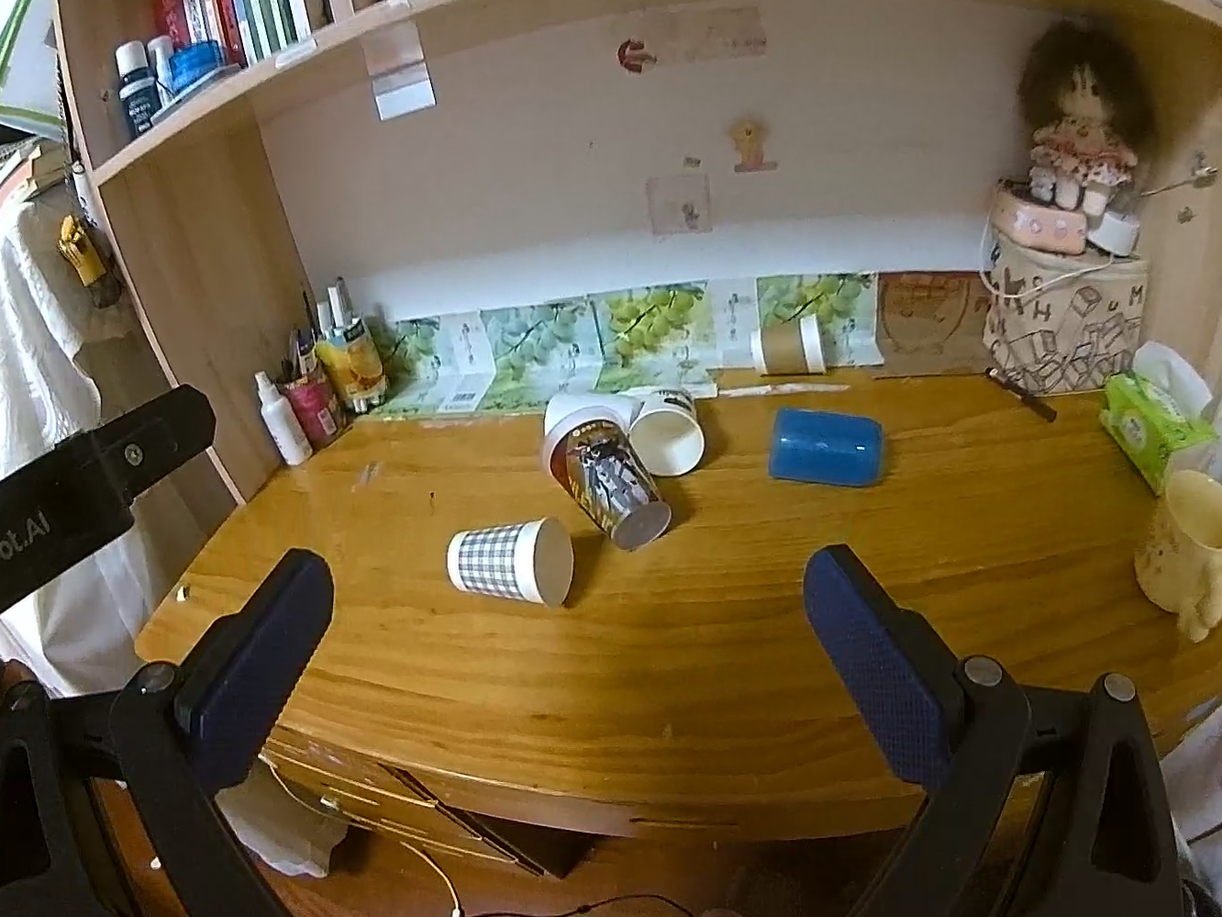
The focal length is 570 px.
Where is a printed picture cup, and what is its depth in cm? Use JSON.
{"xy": [608, 479], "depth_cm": 45.9}
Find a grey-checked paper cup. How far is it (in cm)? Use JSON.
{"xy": [507, 564], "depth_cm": 40.7}
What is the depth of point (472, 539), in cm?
43.7
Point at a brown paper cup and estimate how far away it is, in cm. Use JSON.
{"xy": [787, 346], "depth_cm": 61.1}
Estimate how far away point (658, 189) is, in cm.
62.5
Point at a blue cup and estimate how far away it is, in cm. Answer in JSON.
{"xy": [826, 447], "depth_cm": 45.7}
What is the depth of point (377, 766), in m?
0.38
